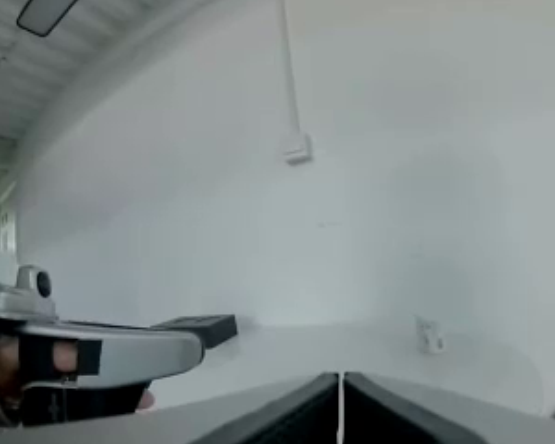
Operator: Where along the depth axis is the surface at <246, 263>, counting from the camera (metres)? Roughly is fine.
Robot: Close to 0.95 m.
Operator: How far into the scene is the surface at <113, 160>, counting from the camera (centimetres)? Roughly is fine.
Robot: It's about 137 cm away.
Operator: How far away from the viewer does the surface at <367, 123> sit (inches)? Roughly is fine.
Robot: It's roughly 31 in from the lens.
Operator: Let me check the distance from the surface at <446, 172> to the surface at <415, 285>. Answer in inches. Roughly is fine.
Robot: That's roughly 13 in.
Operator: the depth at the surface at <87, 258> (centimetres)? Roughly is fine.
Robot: Approximately 144 cm.
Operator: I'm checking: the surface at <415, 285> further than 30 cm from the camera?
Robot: Yes.
